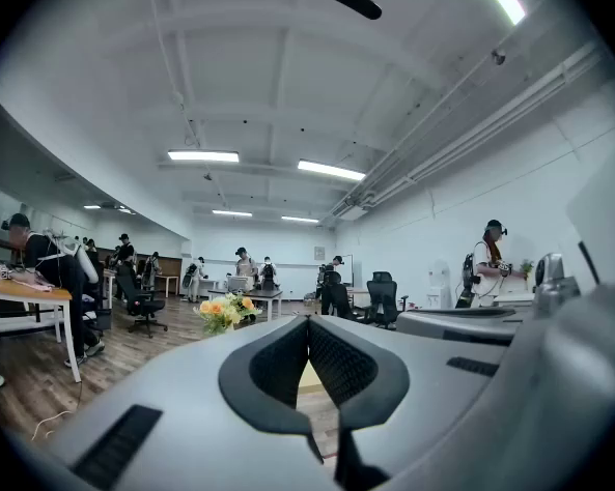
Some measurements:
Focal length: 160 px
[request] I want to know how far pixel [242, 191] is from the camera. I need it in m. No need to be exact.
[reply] 4.2 m
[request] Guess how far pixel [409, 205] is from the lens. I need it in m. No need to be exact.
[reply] 3.0 m
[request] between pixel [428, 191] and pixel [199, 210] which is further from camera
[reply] pixel [199, 210]
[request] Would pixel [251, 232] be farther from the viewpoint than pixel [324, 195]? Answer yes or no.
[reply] yes
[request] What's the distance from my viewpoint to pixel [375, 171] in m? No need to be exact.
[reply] 3.3 m
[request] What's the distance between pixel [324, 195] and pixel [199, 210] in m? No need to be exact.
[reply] 4.4 m
